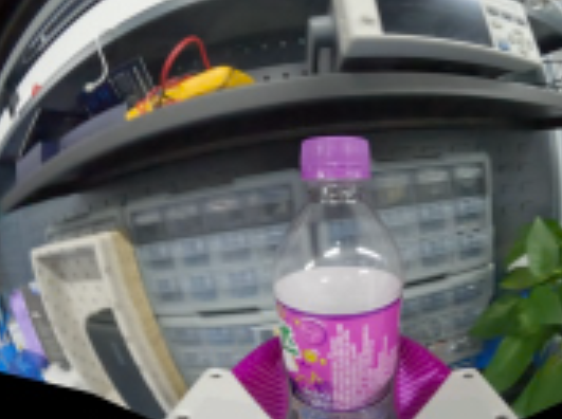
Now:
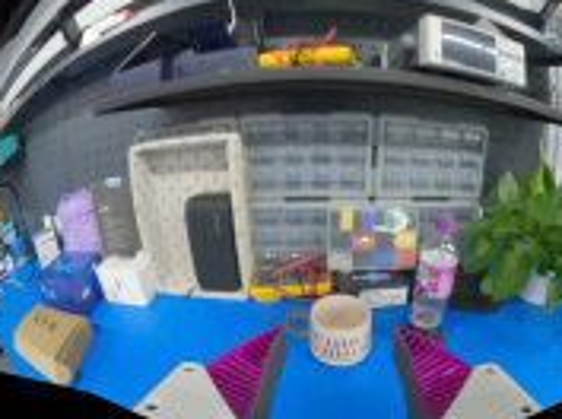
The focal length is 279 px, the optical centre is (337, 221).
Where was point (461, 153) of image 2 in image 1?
[456, 202]
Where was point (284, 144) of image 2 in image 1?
[179, 237]
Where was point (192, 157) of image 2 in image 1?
[88, 261]
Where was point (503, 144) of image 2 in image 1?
[507, 171]
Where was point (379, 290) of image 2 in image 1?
out of view
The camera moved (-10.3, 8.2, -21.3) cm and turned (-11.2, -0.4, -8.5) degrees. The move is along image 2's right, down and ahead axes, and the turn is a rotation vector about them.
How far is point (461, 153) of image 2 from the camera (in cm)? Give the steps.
Same point in image 1: (456, 202)
Lens distortion: too large to triangulate
Depth by eye: about 58.7 cm
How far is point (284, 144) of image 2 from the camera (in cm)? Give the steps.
Same point in image 1: (179, 237)
Lens distortion: too large to triangulate
Depth by eye: about 55.4 cm
